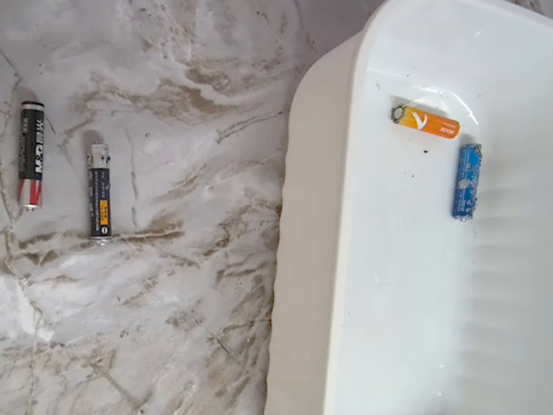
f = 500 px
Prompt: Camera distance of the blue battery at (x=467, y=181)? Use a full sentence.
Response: The blue battery at (x=467, y=181) has a depth from the camera of 332 millimetres.

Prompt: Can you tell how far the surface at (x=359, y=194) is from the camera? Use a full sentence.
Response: The distance between the camera and the surface at (x=359, y=194) comes out to 304 millimetres.

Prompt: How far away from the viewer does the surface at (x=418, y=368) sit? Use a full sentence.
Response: The z-distance from the camera to the surface at (x=418, y=368) is 329 millimetres.

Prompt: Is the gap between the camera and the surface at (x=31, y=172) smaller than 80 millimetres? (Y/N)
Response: N.

